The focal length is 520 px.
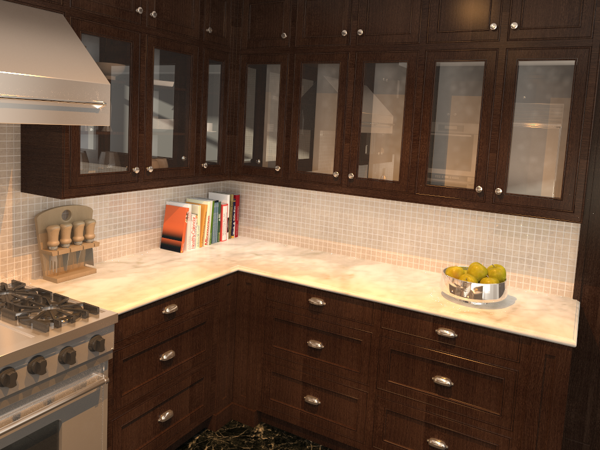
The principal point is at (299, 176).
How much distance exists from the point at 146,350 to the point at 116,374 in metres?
0.18

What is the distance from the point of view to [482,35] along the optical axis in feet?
8.19

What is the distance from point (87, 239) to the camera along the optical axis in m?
2.62

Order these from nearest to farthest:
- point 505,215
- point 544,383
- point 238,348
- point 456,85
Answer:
point 544,383, point 456,85, point 505,215, point 238,348

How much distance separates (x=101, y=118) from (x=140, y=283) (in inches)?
34.8

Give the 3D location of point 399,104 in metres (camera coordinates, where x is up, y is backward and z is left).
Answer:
(0.38, -2.73, -0.53)

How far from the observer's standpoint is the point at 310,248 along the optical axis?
3.39m

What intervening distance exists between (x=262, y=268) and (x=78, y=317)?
1.07 metres

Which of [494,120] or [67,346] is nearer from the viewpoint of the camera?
[67,346]

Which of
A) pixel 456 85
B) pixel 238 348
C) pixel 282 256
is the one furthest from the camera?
pixel 282 256

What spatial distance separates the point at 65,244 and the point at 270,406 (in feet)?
4.64

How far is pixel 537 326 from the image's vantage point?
2.23 meters

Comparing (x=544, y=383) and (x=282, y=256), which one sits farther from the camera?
(x=282, y=256)

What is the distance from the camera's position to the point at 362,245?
320cm

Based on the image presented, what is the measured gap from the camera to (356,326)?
2589 mm

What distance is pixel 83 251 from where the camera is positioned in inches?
105

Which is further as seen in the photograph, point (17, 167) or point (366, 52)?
point (366, 52)

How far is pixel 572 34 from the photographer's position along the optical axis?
7.58 ft

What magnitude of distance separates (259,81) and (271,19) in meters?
0.37

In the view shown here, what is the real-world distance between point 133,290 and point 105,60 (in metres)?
1.07

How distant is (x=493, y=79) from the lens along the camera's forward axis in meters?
2.49

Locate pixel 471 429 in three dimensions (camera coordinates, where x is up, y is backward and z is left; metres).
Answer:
(-1.14, -2.34, -0.77)

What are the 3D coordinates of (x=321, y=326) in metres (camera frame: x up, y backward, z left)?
(-0.78, -2.69, -0.11)
